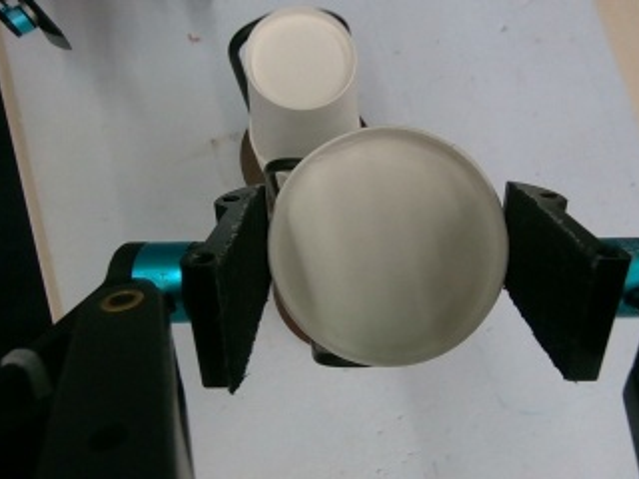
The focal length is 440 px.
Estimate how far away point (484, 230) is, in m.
0.10
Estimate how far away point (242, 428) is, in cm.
32.3
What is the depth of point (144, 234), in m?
0.34
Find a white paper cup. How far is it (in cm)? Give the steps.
Pixel: (300, 62)
Edges: (248, 90), (353, 81)
Span in the image = √((353 - 248)² + (90 - 81)²) = 105 px
Actual span ≈ 5.1 cm
Distance = focal length · actual span / span in the image = 440 · 5.1 / 105 = 21.4 cm
